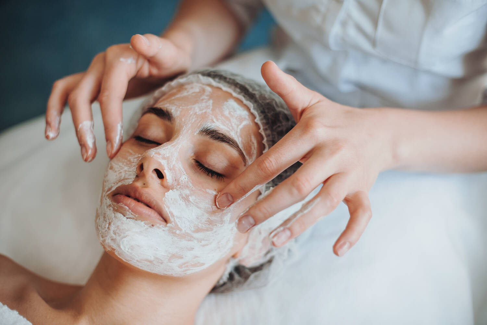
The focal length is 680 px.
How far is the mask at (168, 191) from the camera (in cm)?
57.0
